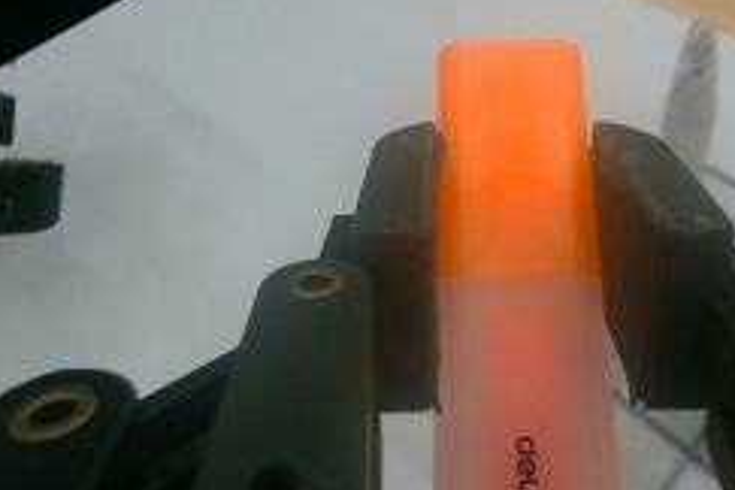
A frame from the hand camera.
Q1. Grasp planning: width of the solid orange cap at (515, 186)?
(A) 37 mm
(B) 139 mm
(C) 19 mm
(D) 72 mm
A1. (C)

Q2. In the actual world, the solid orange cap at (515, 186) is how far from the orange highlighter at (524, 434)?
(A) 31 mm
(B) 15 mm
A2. (A)

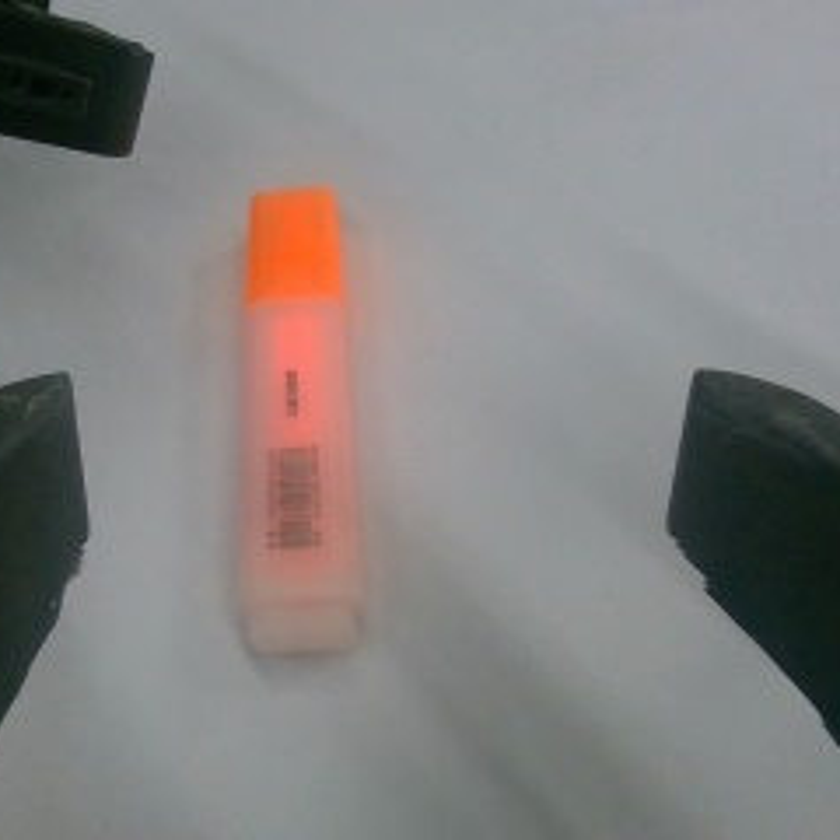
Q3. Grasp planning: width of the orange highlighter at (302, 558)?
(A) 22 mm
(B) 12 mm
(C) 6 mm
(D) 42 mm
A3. (A)

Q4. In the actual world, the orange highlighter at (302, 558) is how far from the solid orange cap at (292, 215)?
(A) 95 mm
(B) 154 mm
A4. (A)

